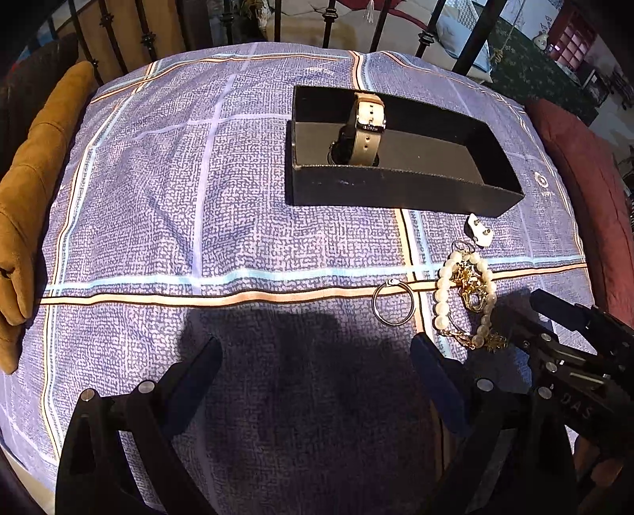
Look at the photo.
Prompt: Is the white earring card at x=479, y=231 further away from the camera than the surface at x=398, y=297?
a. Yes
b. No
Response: a. Yes

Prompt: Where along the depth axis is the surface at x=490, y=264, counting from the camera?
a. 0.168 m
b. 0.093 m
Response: a. 0.168 m

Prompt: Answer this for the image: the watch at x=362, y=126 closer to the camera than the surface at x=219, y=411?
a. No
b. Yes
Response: a. No

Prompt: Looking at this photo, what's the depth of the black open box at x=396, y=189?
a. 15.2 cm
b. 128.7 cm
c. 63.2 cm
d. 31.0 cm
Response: a. 15.2 cm

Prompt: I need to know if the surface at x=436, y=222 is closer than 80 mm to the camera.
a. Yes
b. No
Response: b. No

